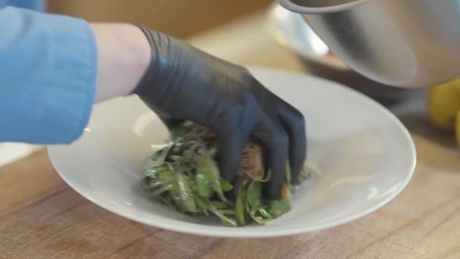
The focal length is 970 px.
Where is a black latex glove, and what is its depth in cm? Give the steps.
Pixel: (222, 106)
Opposite edges: (141, 27), (303, 162)
Apparent size = √((303 − 141)² + (162 − 27)²) = 211 px
Real size ≈ 16.4 cm
Distance = focal length × real size / apparent size = 970 × 16.4 / 211 = 75.4 cm
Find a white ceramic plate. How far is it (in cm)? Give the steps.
Pixel: (318, 204)
Opposite edges: (54, 165), (414, 153)
Apparent size = √((414 − 54)² + (165 − 153)²) = 360 px
Real size ≈ 30.5 cm
Distance = focal length × real size / apparent size = 970 × 30.5 / 360 = 82.2 cm
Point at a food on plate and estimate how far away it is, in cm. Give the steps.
Pixel: (205, 184)
Opposite edges: (147, 161), (290, 204)
Apparent size = √((290 − 147)² + (204 − 161)²) = 149 px
Real size ≈ 12.0 cm
Distance = focal length × real size / apparent size = 970 × 12.0 / 149 = 78.1 cm
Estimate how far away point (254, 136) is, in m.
0.79
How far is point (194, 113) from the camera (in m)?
0.76
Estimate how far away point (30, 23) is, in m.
0.69
